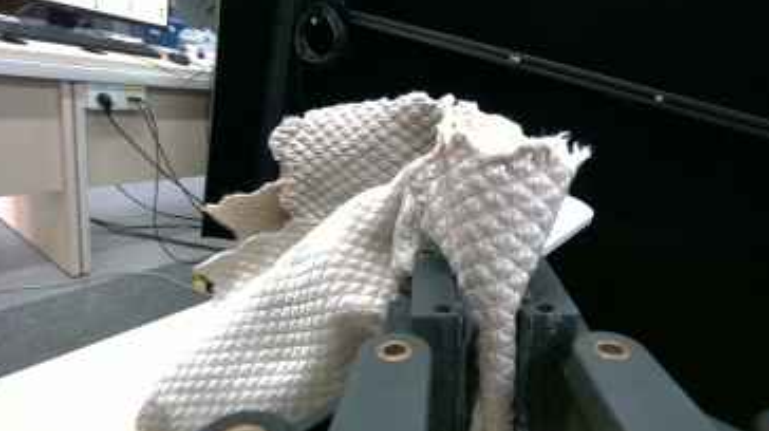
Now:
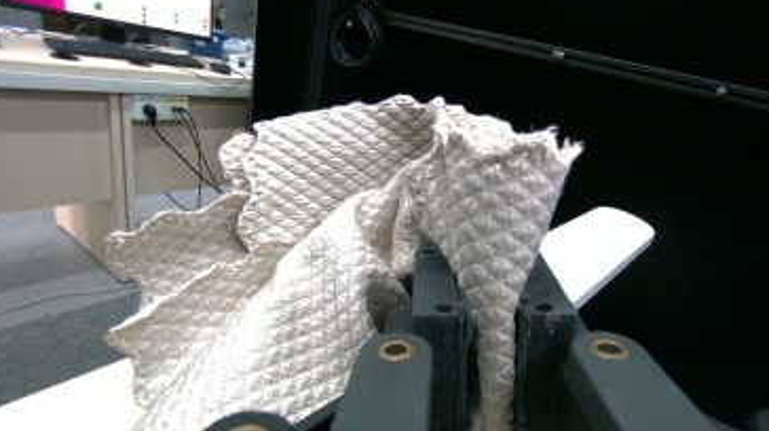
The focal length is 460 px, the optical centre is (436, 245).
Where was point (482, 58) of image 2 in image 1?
[444, 59]
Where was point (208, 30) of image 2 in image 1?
[164, 19]
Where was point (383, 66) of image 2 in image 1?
[347, 64]
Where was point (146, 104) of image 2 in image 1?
[101, 93]
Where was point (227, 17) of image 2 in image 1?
[177, 5]
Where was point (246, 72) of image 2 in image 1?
[205, 64]
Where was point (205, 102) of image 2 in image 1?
[162, 93]
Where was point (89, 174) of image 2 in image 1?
[38, 163]
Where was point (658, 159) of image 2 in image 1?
[604, 159]
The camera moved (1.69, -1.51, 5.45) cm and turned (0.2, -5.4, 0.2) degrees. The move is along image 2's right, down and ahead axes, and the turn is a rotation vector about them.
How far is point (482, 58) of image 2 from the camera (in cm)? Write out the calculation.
In image 1: (444, 59)
Lens distortion: small
Without the rotation = (444, 59) rotated by (-0.2, 5.4, -0.2) degrees = (487, 60)
Disparity in x = 487 - 482 = 5 px, too small to triangulate
Estimated depth ≈ 124.1 cm
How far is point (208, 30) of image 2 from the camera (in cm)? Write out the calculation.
In image 1: (164, 19)
Lens distortion: small
Without the rotation = (164, 19) rotated by (-0.2, 5.4, -0.2) degrees = (219, 33)
Disparity in x = 219 - 208 = 11 px
Pixels from centre = 219 - 436 = -217 px
Depth = (focal length * move right - pixels from centre * move ahead) / disparity = (460 * 1.69 - (-217) * 5.45) / 11 = (777.4 - (-1182.65)) / 11 = 1960.05 / 11 = 178.2 cm
